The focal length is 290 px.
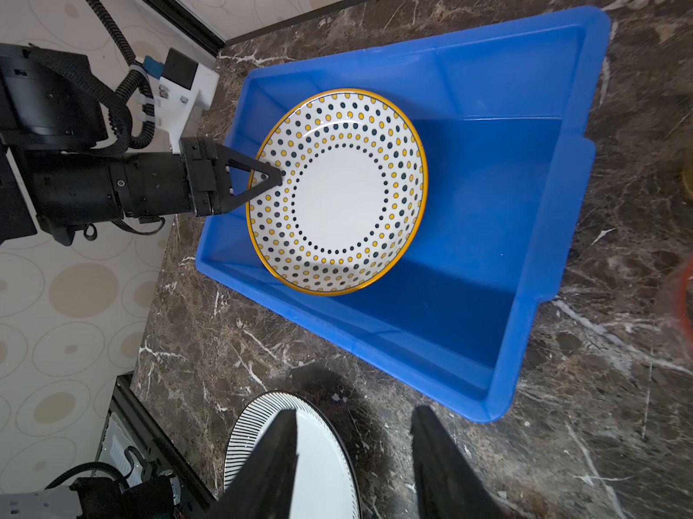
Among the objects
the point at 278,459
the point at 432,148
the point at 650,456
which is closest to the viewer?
the point at 278,459

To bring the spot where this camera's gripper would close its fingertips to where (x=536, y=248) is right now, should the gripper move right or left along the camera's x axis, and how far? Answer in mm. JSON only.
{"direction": "right", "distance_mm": 109}

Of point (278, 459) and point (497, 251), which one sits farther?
point (497, 251)

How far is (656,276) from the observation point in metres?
0.204

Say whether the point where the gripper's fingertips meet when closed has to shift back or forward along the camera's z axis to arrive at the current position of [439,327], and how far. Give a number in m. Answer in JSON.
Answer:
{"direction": "forward", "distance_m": 0.184}

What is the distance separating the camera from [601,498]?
205mm

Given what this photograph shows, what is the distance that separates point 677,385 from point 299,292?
31.5 cm

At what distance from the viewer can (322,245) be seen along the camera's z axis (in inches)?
13.38

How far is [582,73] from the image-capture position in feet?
0.543

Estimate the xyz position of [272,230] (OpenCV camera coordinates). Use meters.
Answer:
(-0.087, -0.033, 0.351)

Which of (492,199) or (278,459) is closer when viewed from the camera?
(278,459)

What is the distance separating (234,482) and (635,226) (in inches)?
11.60

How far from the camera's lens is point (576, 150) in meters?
0.162

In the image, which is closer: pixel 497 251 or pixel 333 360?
pixel 497 251

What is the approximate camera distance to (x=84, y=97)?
0.741 ft

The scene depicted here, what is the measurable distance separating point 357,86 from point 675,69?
257 mm

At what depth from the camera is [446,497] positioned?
6.2cm

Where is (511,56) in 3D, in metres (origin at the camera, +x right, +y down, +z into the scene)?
(0.119, -0.137, 0.205)

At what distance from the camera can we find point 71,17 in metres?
0.504

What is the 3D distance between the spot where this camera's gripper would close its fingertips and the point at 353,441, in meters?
0.268

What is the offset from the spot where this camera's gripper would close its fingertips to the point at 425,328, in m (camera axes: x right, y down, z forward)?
(0.076, 0.014, 0.192)

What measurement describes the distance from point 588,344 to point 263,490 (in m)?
0.259

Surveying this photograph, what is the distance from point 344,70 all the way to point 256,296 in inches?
8.94

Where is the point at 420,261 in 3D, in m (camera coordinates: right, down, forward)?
(0.077, 0.002, 0.299)

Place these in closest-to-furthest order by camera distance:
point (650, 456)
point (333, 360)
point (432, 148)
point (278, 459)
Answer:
point (278, 459)
point (650, 456)
point (432, 148)
point (333, 360)

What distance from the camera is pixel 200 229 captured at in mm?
566

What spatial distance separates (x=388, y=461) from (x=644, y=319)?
9.81 inches
